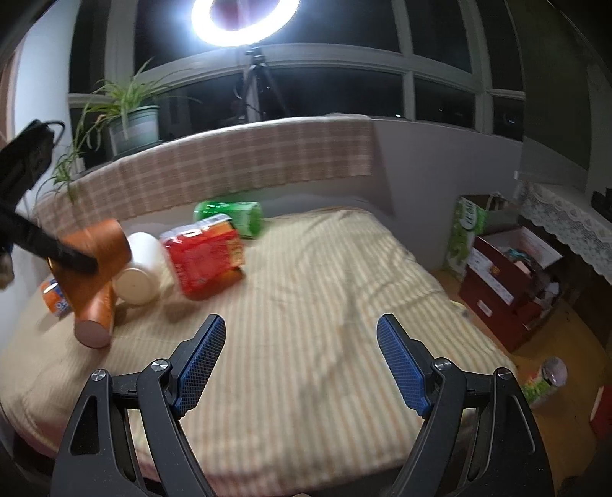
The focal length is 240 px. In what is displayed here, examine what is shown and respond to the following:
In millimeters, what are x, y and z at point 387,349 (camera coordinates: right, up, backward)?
(40, -45, -99)

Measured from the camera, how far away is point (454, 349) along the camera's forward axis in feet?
0.556

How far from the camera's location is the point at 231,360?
0.193m

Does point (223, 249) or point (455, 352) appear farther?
point (223, 249)

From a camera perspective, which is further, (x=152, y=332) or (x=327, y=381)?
(x=152, y=332)

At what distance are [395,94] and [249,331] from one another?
4.645ft

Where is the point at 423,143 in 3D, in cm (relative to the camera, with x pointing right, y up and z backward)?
(27.7, 25.2, -44.5)

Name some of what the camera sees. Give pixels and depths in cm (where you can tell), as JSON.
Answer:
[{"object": "plant", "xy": [123, 112], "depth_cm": 35.0}, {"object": "striped bedsheet", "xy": [325, 306], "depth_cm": 24.2}, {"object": "green package", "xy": [233, 218]}, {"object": "ring light", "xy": [244, 19]}, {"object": "red snack pack", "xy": [206, 256], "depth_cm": 26.0}, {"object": "white jar", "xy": [138, 275], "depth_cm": 24.1}]

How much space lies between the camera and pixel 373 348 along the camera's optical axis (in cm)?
19.0

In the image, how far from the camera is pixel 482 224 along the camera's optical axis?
46.4 cm

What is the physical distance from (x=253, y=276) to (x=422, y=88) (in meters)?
1.471

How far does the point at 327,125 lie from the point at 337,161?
76 millimetres

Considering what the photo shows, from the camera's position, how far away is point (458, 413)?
46 mm

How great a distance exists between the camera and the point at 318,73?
37.21 inches

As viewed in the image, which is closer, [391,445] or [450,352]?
[391,445]

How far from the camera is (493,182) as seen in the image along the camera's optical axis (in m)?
0.532

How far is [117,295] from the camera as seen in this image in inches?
9.32

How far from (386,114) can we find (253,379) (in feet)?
4.586
